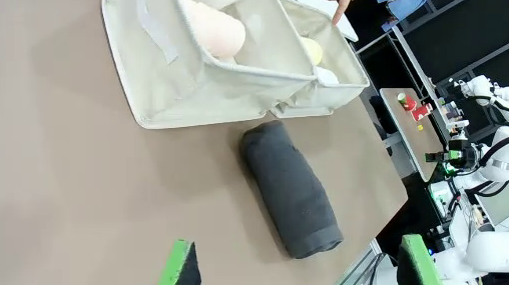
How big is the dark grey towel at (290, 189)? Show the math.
True span ≈ 20.0 cm
Endpoints: (260, 125), (320, 251)
Apparent span = √((320 − 260)² + (251 − 125)²) = 140 px
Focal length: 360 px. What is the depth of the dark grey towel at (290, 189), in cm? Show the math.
Depth = focal length × true span / apparent span = 360 × 20.0 / 140 = 51.4 cm
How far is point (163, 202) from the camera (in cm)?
39.7
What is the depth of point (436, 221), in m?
1.91
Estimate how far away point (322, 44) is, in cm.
90.6
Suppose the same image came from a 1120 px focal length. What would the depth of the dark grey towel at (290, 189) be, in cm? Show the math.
Depth = focal length × true span / apparent span = 1120 × 20.0 / 140 = 160.0 cm
